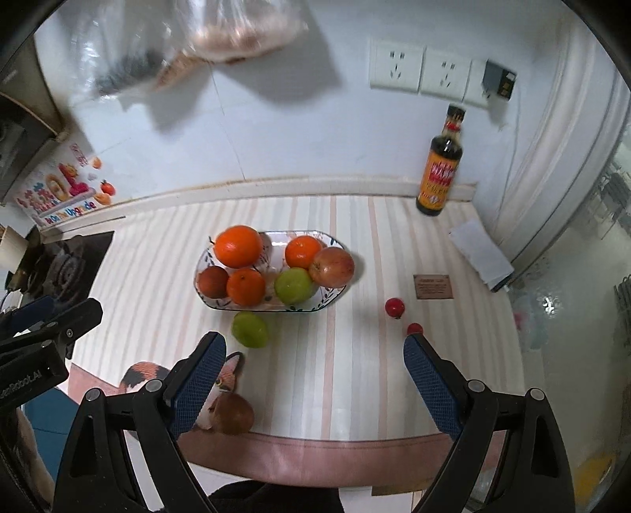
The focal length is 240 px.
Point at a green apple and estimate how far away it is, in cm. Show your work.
Location: (248, 326)
Endpoints: (231, 329), (267, 329)
Size in pixels = 267 - 231 = 36 px
Physical size: about 5.2 cm
Depth = focal length * physical size / size in pixels = 240 * 5.2 / 36 = 34.7 cm
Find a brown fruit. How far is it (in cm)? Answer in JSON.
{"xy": [213, 278], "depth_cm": 36.7}
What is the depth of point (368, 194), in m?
0.52
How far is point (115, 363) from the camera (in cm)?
34.5
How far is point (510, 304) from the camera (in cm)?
35.4
